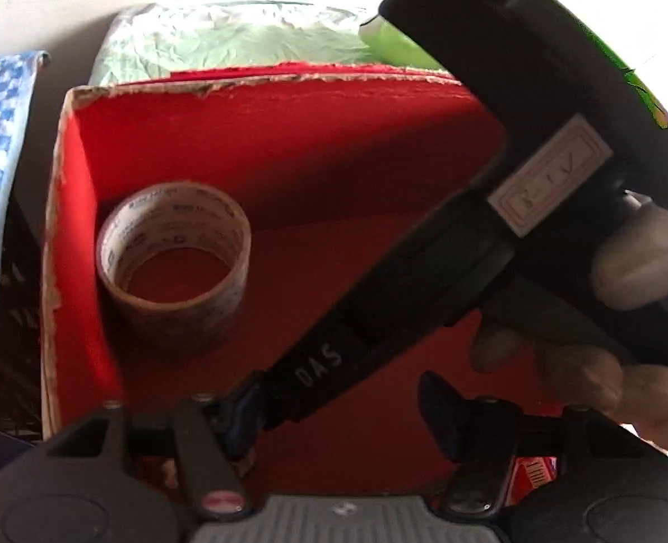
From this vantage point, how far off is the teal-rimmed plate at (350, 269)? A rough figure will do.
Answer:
no teal-rimmed plate in view
